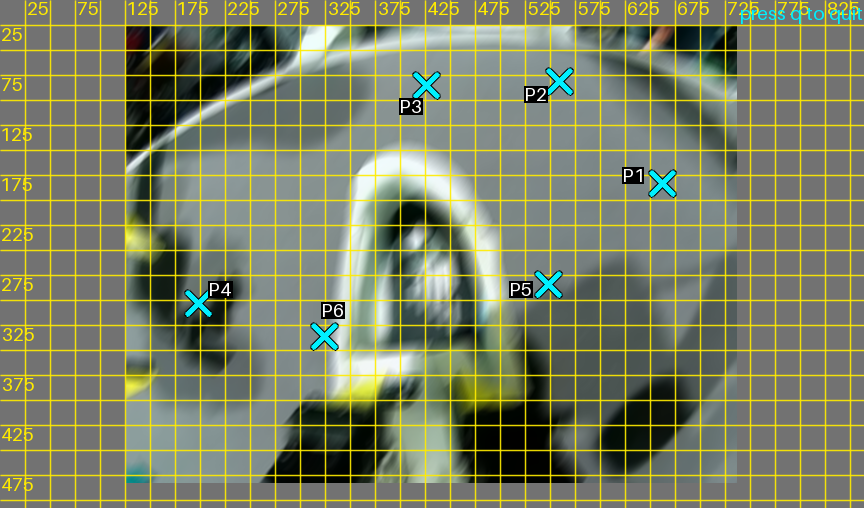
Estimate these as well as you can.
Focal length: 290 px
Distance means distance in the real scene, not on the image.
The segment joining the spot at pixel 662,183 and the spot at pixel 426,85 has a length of 10.3 inches.
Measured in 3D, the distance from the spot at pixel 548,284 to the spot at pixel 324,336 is 7.1 inches.
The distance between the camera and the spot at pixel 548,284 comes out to 8.1 inches.
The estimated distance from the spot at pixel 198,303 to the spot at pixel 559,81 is 18.1 inches.
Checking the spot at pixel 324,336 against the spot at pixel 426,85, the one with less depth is the spot at pixel 324,336.
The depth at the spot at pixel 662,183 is 8.4 inches.
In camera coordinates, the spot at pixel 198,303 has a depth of 9.2 inches.
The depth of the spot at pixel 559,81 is 10.0 inches.
